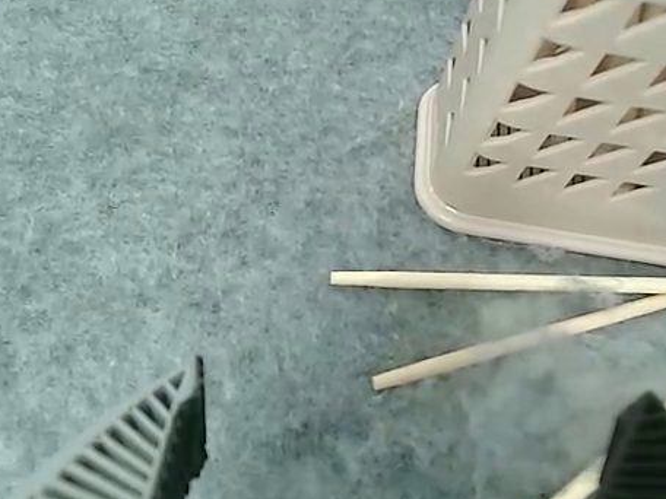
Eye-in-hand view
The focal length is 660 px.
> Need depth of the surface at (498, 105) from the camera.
183 mm
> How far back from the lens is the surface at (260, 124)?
230 mm
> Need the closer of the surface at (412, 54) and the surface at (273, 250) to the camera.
the surface at (273, 250)
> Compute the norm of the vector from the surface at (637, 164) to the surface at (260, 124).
117 mm
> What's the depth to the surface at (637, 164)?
197 mm
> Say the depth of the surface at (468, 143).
200 mm
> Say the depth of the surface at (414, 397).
195 mm
